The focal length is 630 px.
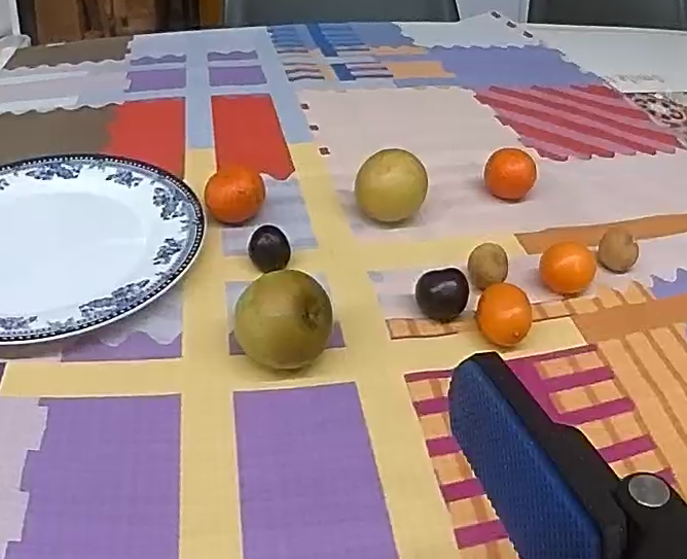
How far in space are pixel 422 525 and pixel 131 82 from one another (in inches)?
21.70

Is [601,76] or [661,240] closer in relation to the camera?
[661,240]

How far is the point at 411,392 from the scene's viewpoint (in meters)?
0.31

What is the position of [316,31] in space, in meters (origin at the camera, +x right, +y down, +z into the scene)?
(-0.028, -0.326, 0.795)

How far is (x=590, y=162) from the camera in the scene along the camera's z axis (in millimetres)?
525

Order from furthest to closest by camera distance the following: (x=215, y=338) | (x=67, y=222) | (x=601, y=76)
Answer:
1. (x=601, y=76)
2. (x=67, y=222)
3. (x=215, y=338)

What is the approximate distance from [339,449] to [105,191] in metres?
0.26

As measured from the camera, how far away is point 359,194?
41.5 centimetres

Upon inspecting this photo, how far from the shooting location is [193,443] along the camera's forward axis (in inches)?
10.80

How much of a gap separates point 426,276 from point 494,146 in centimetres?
23.3

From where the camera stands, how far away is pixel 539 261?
1.241 feet

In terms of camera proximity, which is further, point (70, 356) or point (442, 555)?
point (70, 356)

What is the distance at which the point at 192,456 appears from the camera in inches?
10.57

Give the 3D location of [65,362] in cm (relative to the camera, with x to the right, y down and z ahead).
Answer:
(-14.0, 4.6, 30.2)

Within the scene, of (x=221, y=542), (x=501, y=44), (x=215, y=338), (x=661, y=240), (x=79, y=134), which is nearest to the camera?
(x=221, y=542)

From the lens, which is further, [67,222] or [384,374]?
[67,222]

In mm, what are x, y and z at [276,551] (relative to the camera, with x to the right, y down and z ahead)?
(-21, 109, 236)

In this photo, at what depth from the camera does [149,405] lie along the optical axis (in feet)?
0.94

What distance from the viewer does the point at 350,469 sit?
271 mm

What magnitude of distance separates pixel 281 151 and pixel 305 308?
0.792 feet

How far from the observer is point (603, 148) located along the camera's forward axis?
549 millimetres

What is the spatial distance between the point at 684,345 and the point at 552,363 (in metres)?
0.10

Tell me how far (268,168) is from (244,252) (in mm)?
115
